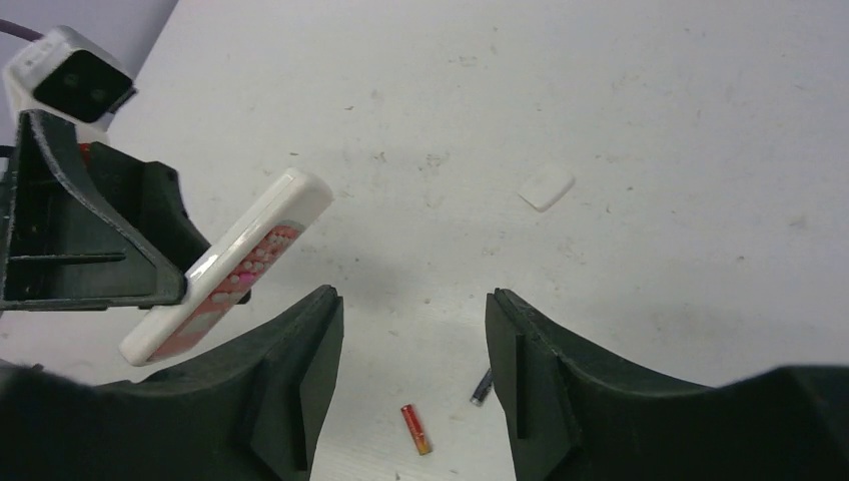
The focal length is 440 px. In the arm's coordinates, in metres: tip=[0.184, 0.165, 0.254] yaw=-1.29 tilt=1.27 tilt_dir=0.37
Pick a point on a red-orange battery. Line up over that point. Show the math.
Red-orange battery: pixel (422, 445)
Going straight down, the gripper lands at: (504, 366)
Gap right in the picture ≈ -0.072 m
Gap up in the picture ≈ -0.063 m
Picture right, in the arm's axes = (cos(yaw), sin(yaw)) = (cos(-1.29), sin(-1.29)) = (0.277, -0.961)
Picture up, in the arm's axes = (-sin(yaw), cos(yaw)) = (0.961, 0.277)
Move = gap right * picture right + gap up * picture up = -0.072 * (0.277, -0.961) + (-0.063) * (0.961, 0.277) = (-0.080, 0.052) m
New position = tip + move = (0.184, 0.165) + (-0.080, 0.052) = (0.104, 0.217) m
Distance to move = sqrt((-0.080)^2 + 0.052^2) = 0.095 m
Lined up to begin with (within 0.02 m)? 0.095 >= 0.02, so no
